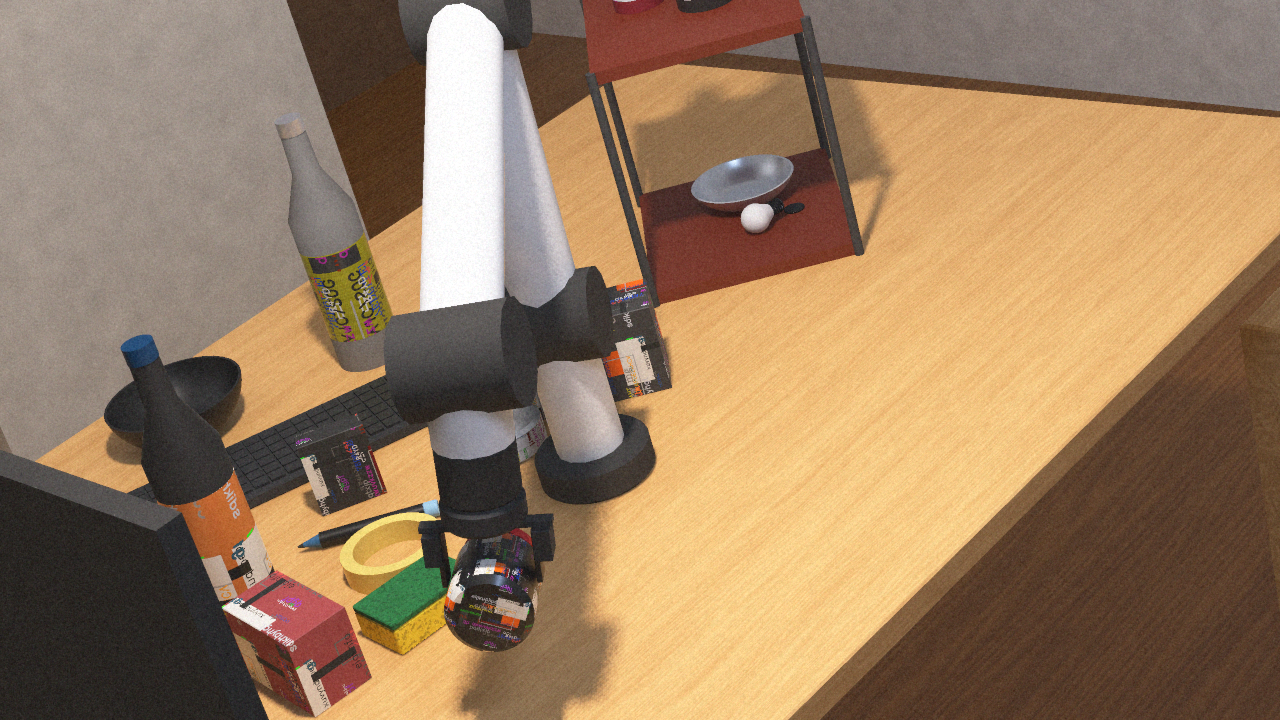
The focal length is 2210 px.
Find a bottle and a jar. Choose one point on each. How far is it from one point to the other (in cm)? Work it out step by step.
Bottle: pixel (195, 477), depth ≈ 200.7 cm
Jar: pixel (493, 592), depth ≈ 176.6 cm
Gap in the image plane ≈ 29.8 cm
Depth gap = 200.7 - 176.6 = 24.1 cm
Total distance = √(gap in the image plane² + depth gap²) = √(29.8² + 24.1²) = 38.3 cm
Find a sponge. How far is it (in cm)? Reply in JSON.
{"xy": [405, 607], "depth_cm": 198.9}
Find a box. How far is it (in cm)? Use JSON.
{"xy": [297, 642], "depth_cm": 190.5}
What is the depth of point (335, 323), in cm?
247.7
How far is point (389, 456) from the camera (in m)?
2.313
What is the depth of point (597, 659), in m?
1.905
